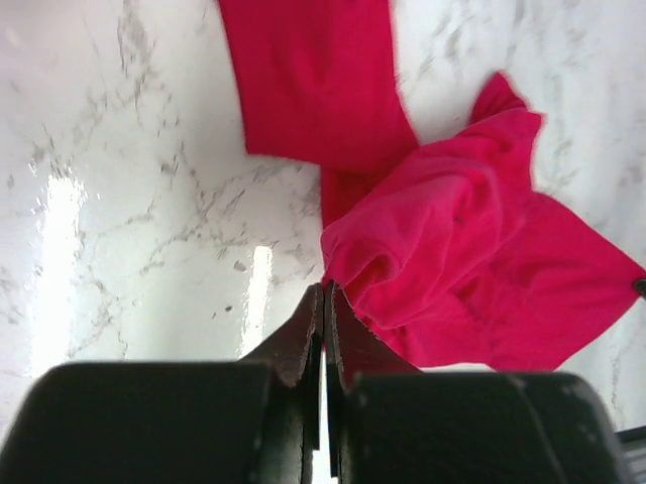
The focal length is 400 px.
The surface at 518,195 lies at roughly 0.37m from the camera.
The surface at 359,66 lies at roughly 0.30m from the camera.
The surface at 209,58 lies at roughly 0.27m from the camera.
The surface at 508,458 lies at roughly 0.03m from the camera.
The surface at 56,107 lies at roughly 0.23m from the camera.
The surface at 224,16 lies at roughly 0.26m from the camera.
